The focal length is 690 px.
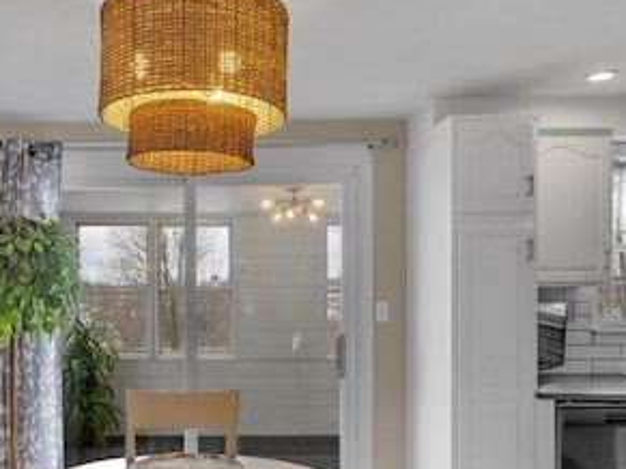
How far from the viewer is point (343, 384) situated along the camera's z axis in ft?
13.0

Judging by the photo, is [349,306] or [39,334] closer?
[39,334]

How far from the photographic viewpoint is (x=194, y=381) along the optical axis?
381cm

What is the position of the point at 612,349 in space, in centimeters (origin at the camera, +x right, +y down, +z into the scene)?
(161, 65, 410)

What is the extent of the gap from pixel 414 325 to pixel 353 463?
33.6 inches

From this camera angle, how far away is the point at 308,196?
4.04 meters

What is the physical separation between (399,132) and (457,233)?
2.91 feet

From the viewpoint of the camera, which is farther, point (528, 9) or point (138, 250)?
point (138, 250)

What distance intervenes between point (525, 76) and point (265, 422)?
225cm

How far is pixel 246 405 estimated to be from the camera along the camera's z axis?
3958mm

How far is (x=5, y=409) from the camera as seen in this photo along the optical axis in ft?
10.6

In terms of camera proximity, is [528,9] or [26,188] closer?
[528,9]

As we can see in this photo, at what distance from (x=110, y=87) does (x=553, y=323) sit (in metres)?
2.93

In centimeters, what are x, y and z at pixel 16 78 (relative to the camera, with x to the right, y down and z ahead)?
(-131, -69, 292)

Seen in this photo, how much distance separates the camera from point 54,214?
359 cm

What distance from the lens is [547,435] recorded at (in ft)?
11.0

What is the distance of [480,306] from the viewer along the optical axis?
333cm

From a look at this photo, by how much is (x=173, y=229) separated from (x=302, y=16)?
5.80 feet

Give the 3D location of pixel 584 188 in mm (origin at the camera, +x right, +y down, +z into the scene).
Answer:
(1276, -205, 3662)

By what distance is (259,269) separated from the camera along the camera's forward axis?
398 cm

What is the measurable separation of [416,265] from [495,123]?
2.76 feet
